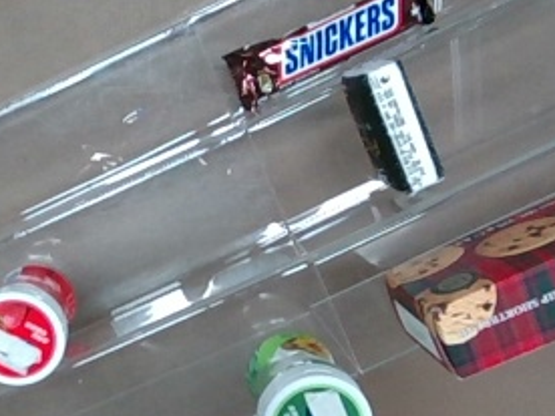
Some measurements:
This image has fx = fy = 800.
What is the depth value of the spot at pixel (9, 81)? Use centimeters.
54.5
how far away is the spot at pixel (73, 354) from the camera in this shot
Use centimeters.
50.4
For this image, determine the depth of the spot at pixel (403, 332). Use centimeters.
50.3
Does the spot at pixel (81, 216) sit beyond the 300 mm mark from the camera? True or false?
true
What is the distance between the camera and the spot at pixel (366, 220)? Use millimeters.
586
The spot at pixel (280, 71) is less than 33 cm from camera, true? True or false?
false
